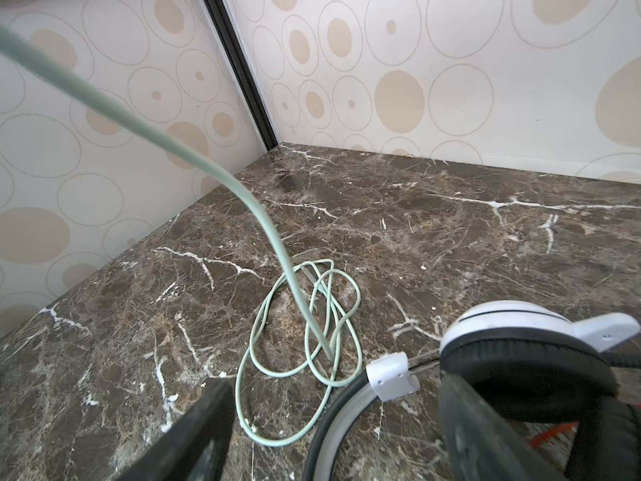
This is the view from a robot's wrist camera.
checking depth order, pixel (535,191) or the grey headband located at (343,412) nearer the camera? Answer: The grey headband located at (343,412), it seems.
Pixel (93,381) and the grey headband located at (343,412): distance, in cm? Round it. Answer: It's about 35 cm.
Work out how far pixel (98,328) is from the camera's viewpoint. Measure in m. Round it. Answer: Maybe 0.45 m.
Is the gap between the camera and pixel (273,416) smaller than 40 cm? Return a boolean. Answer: True
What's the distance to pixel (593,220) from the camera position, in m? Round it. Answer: 0.30 m or so.
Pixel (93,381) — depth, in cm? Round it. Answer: It's 37 cm away.
